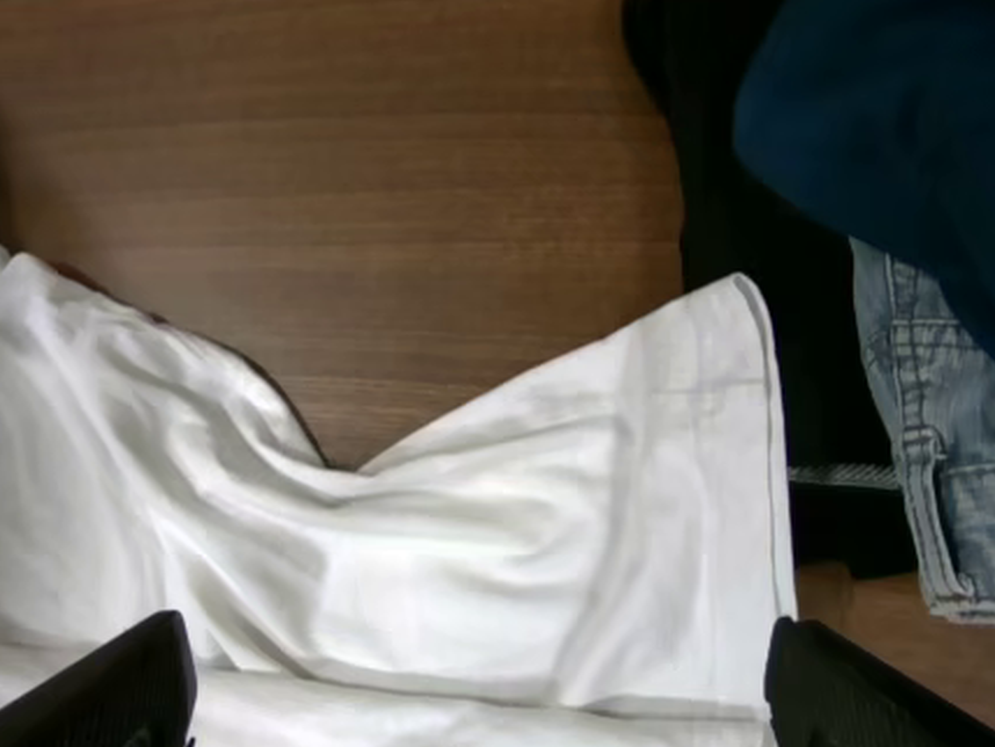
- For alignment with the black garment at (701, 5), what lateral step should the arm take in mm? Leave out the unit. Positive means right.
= +82
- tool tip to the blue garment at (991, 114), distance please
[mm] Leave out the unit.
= 208
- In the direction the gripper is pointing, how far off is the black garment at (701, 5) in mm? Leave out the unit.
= 268
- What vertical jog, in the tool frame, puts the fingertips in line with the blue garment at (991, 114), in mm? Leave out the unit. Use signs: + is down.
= -51
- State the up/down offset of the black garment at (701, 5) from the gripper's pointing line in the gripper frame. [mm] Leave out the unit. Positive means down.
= -82
